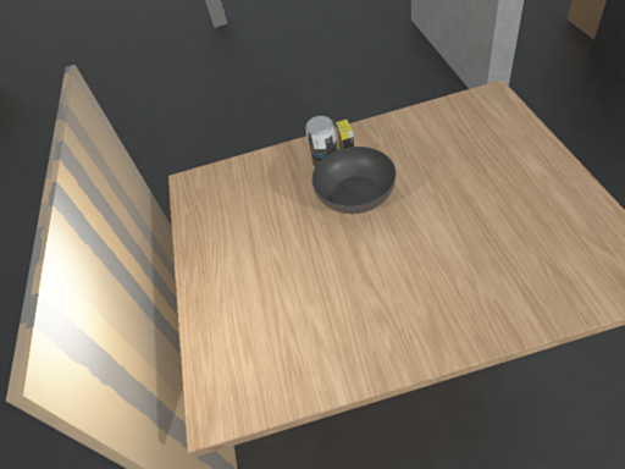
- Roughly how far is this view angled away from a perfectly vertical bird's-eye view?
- approx. 40°
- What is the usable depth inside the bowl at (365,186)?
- approx. 2.4 inches
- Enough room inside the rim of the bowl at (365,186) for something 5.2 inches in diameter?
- yep
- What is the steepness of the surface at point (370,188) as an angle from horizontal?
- approx. 1°
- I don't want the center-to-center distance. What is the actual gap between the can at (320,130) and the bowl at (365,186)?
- approx. 0.6 inches
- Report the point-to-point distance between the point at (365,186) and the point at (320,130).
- approx. 6.6 inches
